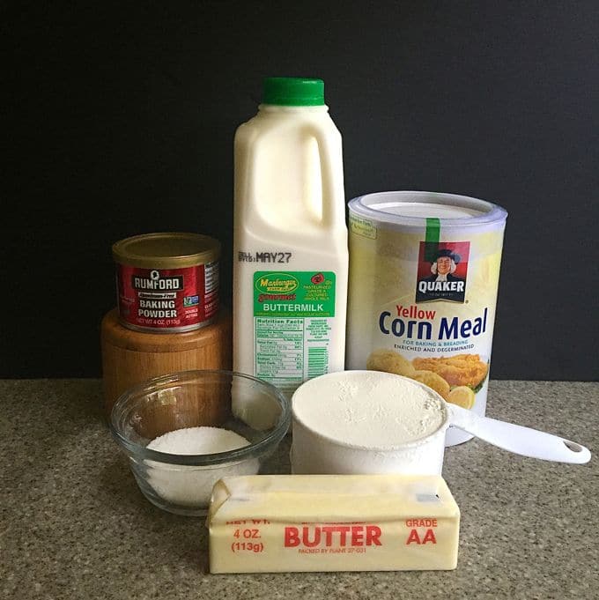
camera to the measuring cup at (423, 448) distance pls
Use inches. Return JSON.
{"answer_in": 23.7}
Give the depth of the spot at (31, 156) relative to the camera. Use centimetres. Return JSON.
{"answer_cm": 71.4}
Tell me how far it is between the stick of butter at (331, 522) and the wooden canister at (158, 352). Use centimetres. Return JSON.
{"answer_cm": 16.5}
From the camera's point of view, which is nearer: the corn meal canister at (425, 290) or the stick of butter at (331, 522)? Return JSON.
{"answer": "stick of butter"}
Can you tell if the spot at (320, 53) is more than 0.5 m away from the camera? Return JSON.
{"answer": true}
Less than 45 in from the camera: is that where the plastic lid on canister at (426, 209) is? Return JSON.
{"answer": true}
